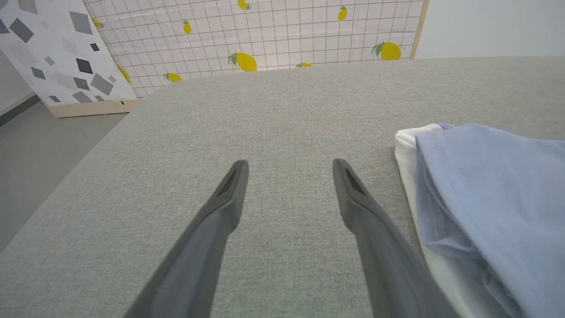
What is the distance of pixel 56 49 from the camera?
2.788 ft

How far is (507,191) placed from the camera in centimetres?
13.2

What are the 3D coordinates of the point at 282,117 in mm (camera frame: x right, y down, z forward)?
(0, -43, 273)

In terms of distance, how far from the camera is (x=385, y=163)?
200mm

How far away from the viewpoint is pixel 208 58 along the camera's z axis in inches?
34.67

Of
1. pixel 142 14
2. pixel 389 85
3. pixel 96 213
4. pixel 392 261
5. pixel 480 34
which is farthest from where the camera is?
pixel 480 34

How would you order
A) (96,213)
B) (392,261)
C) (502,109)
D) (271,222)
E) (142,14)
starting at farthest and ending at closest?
(142,14) > (502,109) > (96,213) > (271,222) > (392,261)

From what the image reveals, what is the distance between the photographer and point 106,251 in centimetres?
17.5

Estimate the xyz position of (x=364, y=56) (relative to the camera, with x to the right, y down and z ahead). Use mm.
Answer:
(331, -383, 863)

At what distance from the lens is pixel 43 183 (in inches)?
31.08

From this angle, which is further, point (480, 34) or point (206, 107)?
point (480, 34)

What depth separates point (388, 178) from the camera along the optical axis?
0.618 feet

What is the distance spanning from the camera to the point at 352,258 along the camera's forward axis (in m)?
0.15

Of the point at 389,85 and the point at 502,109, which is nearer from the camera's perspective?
the point at 502,109

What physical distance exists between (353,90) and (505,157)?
0.19 metres

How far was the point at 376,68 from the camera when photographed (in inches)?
14.34

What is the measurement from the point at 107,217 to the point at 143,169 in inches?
2.35

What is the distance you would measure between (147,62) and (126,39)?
10.5cm

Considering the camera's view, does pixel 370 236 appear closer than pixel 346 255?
Yes

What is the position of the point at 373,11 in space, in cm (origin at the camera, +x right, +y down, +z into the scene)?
(32.6, -50.3, 76.0)

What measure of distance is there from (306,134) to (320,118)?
1.26 inches

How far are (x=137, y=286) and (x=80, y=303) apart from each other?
4.7 centimetres

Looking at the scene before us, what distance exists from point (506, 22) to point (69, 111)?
213.6cm
